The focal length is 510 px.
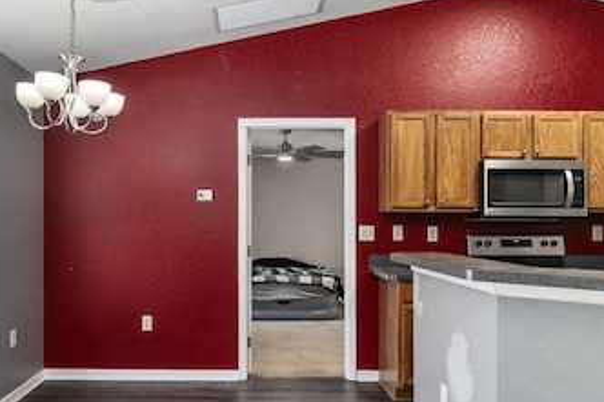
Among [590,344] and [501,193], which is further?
[501,193]

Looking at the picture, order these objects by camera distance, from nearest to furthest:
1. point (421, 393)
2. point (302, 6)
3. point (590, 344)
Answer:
point (590, 344) → point (421, 393) → point (302, 6)

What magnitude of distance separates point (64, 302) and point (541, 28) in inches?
171

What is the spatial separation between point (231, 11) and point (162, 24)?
47 cm

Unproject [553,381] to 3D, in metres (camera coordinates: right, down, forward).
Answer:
(0.84, 0.62, 1.82)

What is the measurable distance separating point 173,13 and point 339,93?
148 centimetres

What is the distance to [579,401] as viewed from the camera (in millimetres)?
1781

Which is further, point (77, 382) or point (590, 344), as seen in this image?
point (77, 382)

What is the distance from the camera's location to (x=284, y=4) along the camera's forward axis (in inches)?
142

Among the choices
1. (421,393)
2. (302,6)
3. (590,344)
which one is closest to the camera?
(590,344)

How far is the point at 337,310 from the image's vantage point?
6.40 metres

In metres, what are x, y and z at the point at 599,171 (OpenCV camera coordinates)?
(2.13, -0.20, 4.01)

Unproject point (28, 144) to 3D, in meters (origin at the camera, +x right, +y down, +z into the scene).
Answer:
(-2.06, -0.42, 3.67)

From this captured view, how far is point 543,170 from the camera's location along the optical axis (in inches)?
153

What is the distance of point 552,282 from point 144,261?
9.95 feet

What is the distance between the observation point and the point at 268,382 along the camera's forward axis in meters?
3.91

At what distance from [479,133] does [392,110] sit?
2.22 ft

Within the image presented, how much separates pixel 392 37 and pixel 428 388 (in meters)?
2.78

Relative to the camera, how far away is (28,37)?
3.09 metres

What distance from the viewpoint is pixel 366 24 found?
13.9ft

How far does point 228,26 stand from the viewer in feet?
12.2

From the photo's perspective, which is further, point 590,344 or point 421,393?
point 421,393

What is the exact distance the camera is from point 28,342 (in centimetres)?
359
